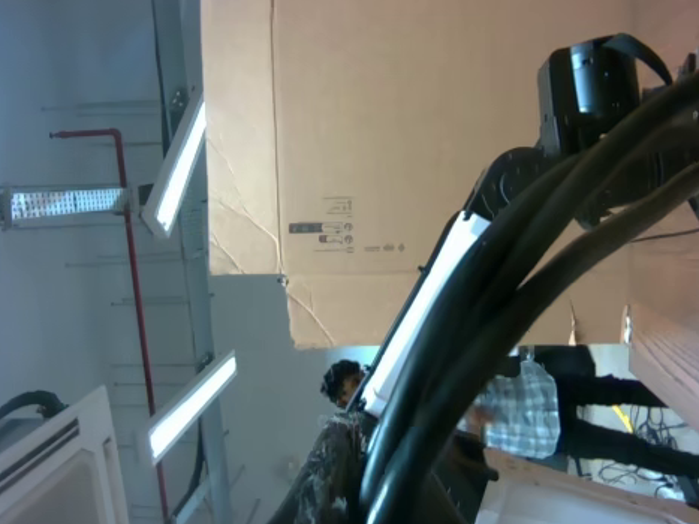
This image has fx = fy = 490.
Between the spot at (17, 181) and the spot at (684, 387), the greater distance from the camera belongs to the spot at (17, 181).
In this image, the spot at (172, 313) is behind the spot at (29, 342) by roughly 1.8 ft.
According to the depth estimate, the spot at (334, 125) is 3.1 ft from the camera.
